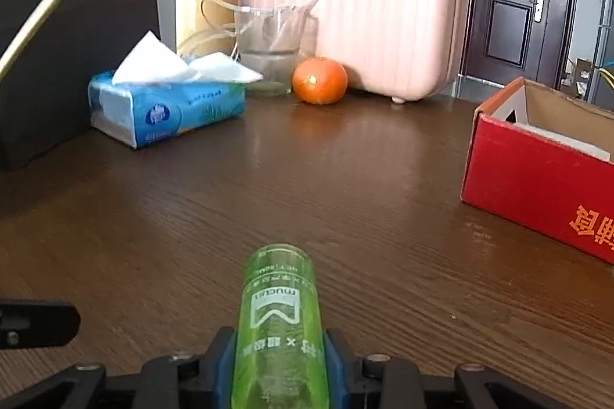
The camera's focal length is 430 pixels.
[request] To pick up the orange at 319,82, how wide is it across, in mm? Just the number.
[reply] 64
[request] How far does the red cardboard box lie from the point of view of this shot, in mm? Just the number.
[reply] 226
[request] Depth comparison between the orange at 319,82 and the tissue pack: which is farther?
[reply] orange
[request] How far from the red cardboard box at 613,211 is the orange at 319,82, in mm? Just the number.
[reply] 338
